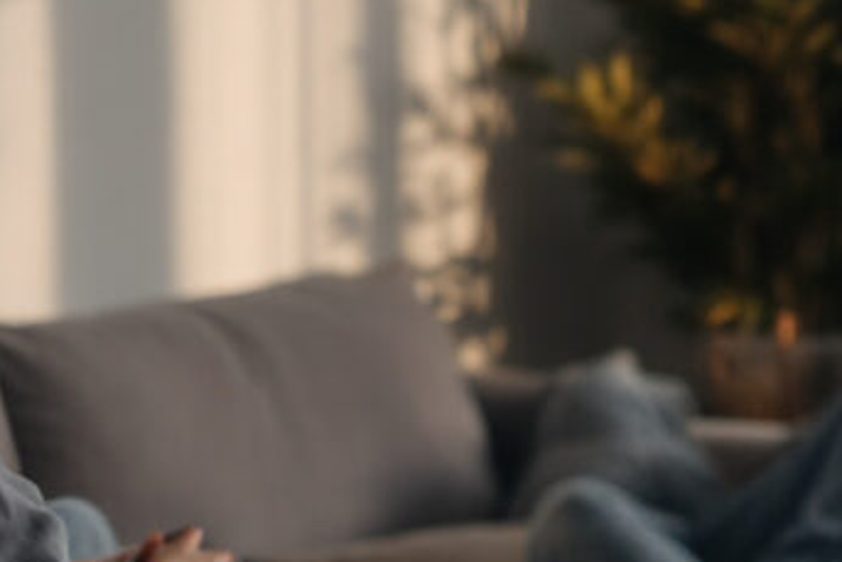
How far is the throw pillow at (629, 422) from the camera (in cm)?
309.6
